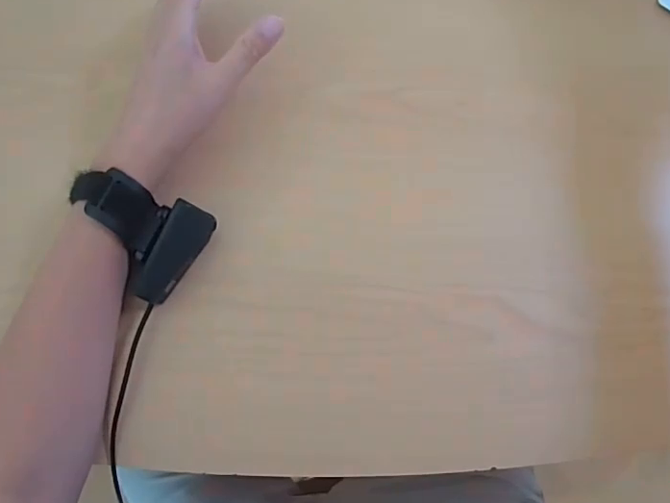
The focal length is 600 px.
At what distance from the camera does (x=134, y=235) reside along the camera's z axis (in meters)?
0.379

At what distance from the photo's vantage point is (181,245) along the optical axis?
1.285 feet

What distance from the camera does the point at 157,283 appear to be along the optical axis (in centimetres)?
38.9

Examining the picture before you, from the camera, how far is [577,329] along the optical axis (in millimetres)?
424

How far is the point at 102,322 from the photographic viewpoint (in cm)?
36.9

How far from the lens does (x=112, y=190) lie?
13.98 inches

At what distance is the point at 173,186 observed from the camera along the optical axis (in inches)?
16.38

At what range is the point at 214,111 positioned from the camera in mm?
391

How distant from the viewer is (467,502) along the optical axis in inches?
23.40
